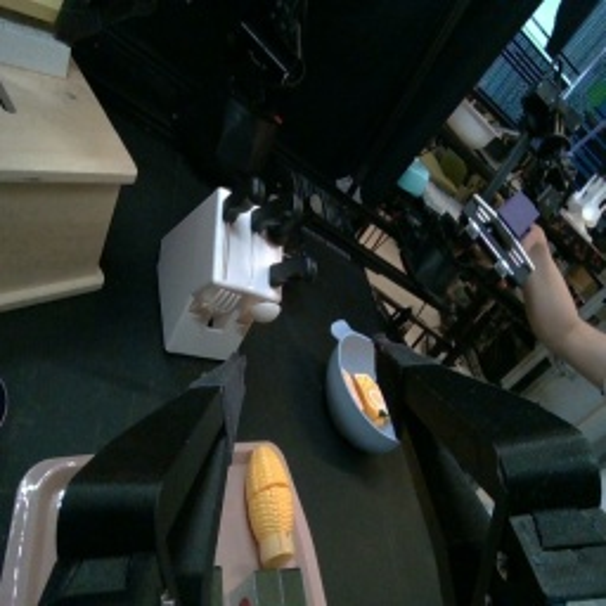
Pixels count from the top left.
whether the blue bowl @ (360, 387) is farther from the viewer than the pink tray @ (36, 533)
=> Yep.
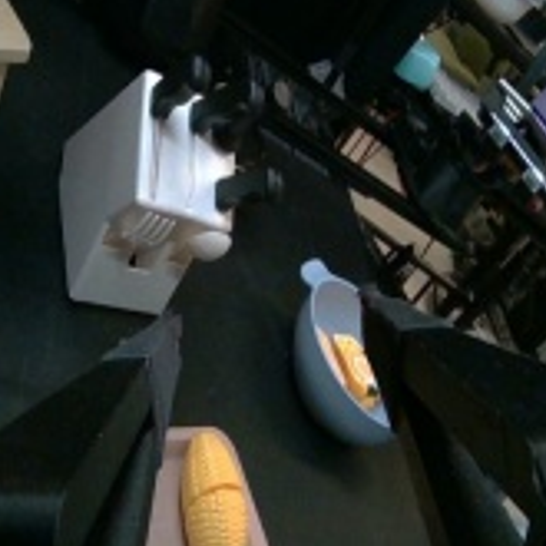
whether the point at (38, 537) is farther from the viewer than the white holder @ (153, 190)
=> Nope.
